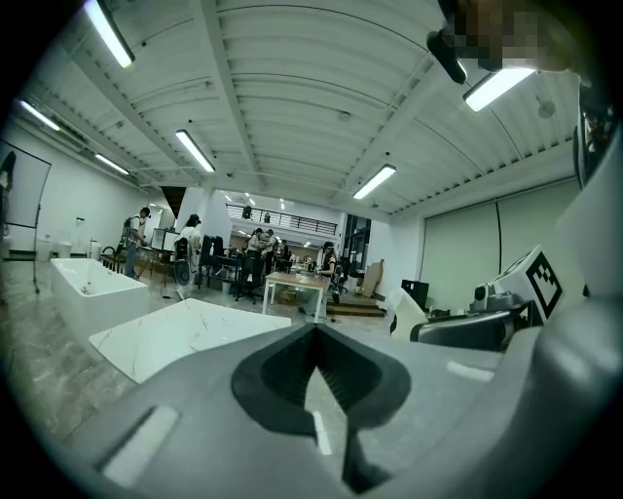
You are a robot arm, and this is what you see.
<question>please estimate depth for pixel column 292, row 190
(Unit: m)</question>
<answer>About 3.587 m</answer>
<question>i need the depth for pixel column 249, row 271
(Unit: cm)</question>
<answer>About 290.8 cm</answer>
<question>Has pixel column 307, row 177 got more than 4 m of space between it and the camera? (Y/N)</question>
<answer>N</answer>
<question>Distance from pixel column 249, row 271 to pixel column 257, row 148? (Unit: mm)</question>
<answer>About 2364 mm</answer>
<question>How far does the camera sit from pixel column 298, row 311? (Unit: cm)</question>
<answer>About 297.8 cm</answer>
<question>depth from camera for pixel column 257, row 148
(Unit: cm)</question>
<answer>About 216.8 cm</answer>
